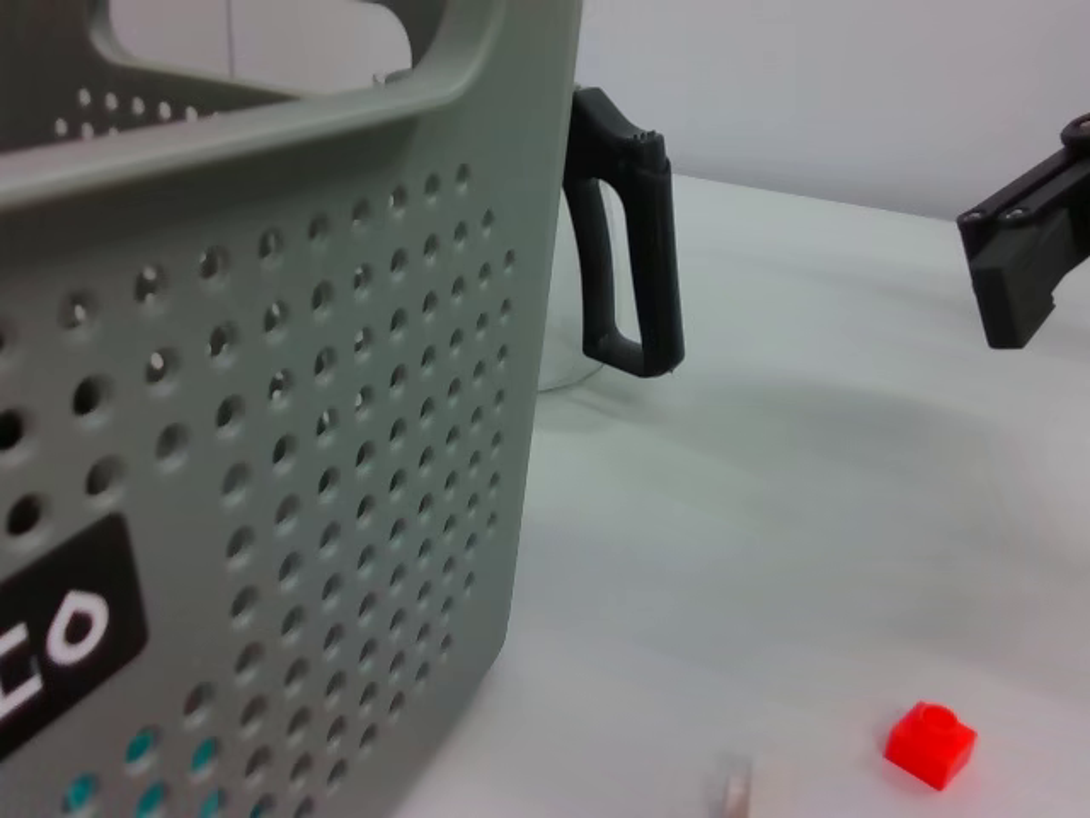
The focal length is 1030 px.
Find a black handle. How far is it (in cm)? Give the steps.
Pixel: (610, 152)
Edge pixels: (611, 100), (632, 374)
Size in the image = sqrt((632 - 611)^2 + (374 - 100)^2) = 275 px
Real size: about 10.3 cm
Depth = focal length * real size / size in the image = 1030 * 10.3 / 275 = 38.6 cm
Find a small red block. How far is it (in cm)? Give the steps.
Pixel: (929, 745)
Edge pixels: (913, 773), (951, 710)
Size in the image = sqrt((951 - 913)^2 + (773 - 710)^2) = 74 px
Real size: about 1.8 cm
Depth = focal length * real size / size in the image = 1030 * 1.8 / 74 = 25.1 cm
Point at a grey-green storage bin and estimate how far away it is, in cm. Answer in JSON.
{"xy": [275, 307], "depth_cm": 14.2}
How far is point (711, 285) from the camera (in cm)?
57.1
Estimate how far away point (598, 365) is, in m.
0.455
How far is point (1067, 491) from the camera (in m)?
0.390
